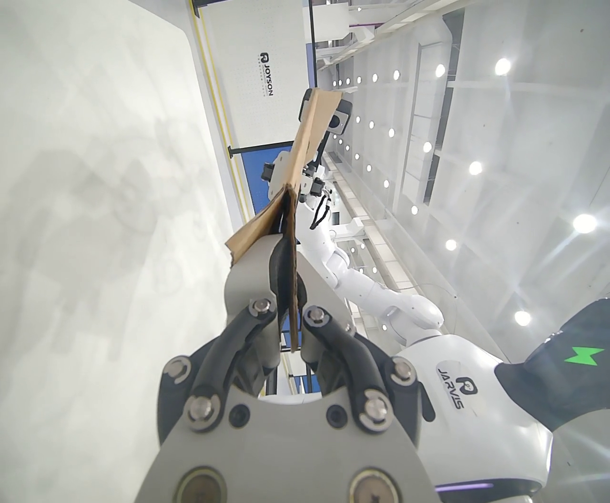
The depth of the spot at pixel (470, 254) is 12.1 ft.
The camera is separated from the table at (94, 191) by 0.7 ft.
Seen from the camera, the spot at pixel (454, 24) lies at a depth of 10.0 ft.
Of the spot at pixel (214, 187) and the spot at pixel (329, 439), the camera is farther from the spot at pixel (214, 187).
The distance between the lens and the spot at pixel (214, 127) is 8.1 ft.
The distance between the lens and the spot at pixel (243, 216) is 10.8 ft.
